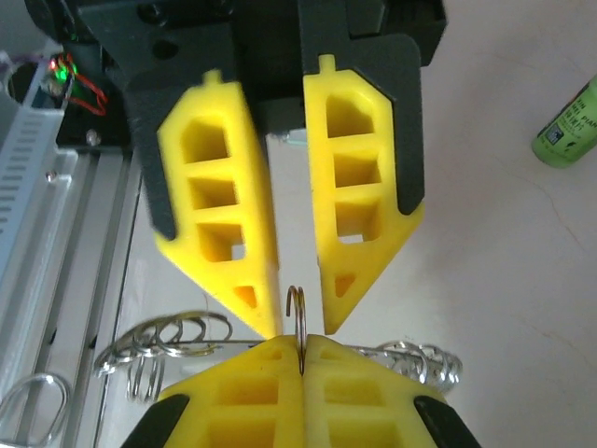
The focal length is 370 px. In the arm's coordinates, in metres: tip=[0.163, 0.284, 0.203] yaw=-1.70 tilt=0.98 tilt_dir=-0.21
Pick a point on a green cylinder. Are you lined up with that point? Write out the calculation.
Green cylinder: pixel (569, 137)
Spot straight below the gripper: (266, 401)
Offset right in the image ≈ 0.292 m
Offset up in the image ≈ 0.243 m
Image right, in the arm's axes = (cos(yaw), sin(yaw)) = (cos(-1.70), sin(-1.70)) = (-0.129, -0.992)
Image up, in the arm's axes = (-sin(yaw), cos(yaw)) = (0.992, -0.129)
Move = offset right × image right + offset up × image up = 0.292 × (-0.129, -0.992) + 0.243 × (0.992, -0.129) = (0.203, -0.321) m
Target = tip + move = (0.163, 0.284) + (0.203, -0.321) = (0.366, -0.037) m
Distance to move = √(0.203² + (-0.321)²) = 0.380 m
Lined up (within 0.02 m)? 0.380 ≥ 0.02, so no
